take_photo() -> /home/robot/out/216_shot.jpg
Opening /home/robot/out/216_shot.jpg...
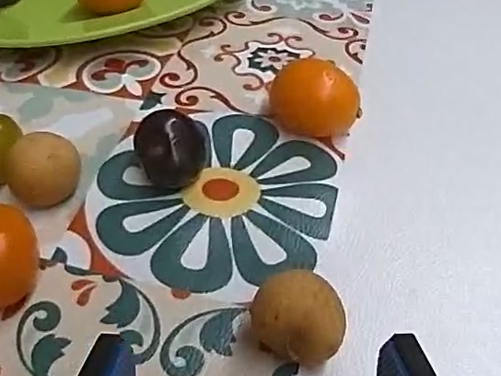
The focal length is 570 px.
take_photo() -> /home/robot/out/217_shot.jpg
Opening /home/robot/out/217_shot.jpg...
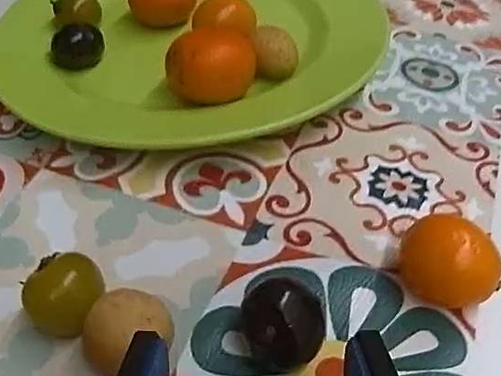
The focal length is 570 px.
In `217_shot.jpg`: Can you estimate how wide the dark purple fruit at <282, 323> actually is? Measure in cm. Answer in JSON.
{"value_cm": 2.6}
